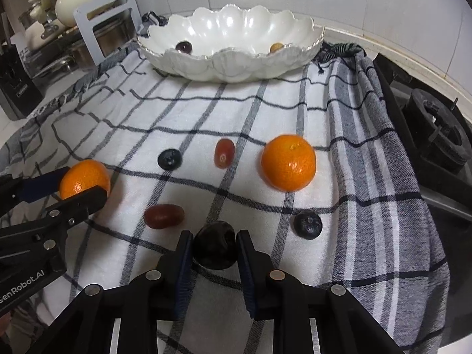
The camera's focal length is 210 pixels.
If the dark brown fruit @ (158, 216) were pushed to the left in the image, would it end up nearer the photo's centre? No.
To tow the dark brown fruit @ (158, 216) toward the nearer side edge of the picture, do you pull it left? Yes.
